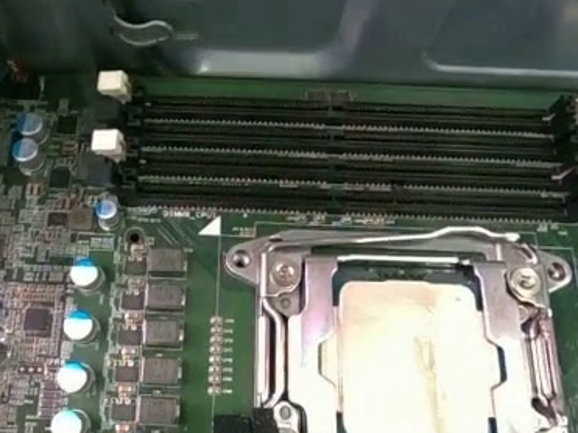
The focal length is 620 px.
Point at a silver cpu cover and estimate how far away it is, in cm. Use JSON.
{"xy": [408, 365], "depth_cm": 16.6}
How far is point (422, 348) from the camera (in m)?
0.17
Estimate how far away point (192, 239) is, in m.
0.19
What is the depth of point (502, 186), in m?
0.19
